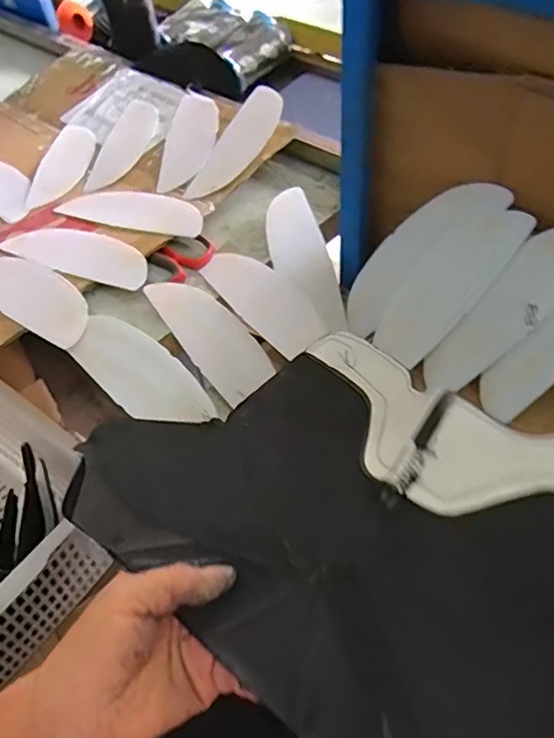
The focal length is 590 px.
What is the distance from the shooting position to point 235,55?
936 mm

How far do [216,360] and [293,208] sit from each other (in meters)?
0.228

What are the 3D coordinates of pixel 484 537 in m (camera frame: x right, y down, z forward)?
(0.105, 0.085, 0.296)

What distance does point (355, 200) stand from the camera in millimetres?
632

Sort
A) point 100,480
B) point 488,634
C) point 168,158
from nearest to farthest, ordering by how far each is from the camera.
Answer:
point 488,634, point 100,480, point 168,158

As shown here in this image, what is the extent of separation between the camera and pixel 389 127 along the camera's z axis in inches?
23.04

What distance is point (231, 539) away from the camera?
1.050 feet

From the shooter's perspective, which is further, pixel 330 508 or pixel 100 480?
pixel 100 480

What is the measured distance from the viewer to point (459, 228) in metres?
0.582

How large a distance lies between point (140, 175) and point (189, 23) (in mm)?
416

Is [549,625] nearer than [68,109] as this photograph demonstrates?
Yes

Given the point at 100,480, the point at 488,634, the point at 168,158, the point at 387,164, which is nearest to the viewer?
the point at 488,634

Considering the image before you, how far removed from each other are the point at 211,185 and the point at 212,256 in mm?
119

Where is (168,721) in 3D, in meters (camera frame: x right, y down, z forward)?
(-0.054, 0.175, 0.290)

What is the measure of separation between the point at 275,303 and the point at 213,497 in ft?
1.147

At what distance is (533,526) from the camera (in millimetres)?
298

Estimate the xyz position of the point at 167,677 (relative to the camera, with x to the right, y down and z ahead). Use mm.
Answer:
(-56, 157, 298)

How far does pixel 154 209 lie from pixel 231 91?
0.320m

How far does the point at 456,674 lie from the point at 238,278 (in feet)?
1.584

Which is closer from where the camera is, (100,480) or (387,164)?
(100,480)

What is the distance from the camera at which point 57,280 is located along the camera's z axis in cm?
65.4

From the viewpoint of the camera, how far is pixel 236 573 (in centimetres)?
30.1

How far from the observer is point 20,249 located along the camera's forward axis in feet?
2.317
